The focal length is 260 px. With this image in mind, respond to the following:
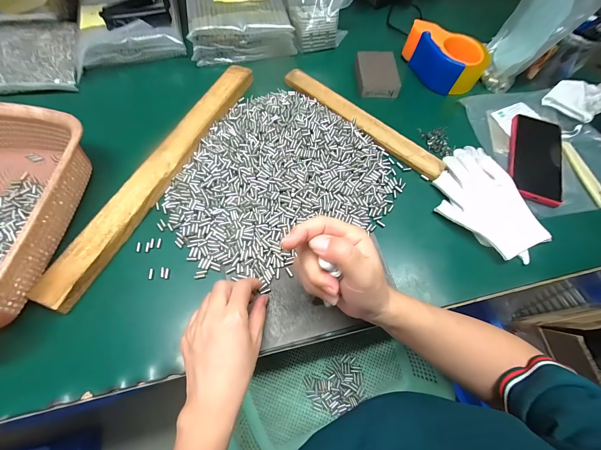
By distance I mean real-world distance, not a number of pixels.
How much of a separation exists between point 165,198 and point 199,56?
11.45 inches

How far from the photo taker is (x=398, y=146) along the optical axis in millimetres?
420

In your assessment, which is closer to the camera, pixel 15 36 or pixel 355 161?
pixel 355 161

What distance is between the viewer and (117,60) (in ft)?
1.589

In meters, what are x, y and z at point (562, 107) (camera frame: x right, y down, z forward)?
(0.448, -0.202, 0.452)

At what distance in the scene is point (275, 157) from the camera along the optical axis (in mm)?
397

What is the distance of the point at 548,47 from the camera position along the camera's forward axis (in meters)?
0.438

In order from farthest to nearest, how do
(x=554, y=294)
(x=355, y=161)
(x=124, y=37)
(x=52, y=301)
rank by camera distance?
(x=554, y=294)
(x=124, y=37)
(x=355, y=161)
(x=52, y=301)

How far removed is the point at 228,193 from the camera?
377 mm

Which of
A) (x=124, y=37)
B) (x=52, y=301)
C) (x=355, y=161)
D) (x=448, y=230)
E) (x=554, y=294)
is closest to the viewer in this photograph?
(x=52, y=301)

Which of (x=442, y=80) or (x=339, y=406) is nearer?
(x=339, y=406)

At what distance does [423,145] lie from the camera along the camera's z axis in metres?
0.441

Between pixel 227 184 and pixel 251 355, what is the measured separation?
0.233m

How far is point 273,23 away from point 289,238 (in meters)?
0.452

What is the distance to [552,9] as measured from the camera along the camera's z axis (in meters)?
0.431

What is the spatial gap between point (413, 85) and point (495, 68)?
0.479ft

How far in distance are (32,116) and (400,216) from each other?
512 mm

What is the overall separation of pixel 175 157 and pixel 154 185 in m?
0.051

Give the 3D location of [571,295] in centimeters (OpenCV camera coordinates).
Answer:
(60.1, 15.7, 58.7)

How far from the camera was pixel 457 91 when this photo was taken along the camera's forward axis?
487 mm

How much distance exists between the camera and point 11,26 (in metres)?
0.489

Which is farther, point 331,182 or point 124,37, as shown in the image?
point 124,37

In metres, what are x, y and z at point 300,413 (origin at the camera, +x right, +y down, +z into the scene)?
(0.000, 0.278, 0.389)
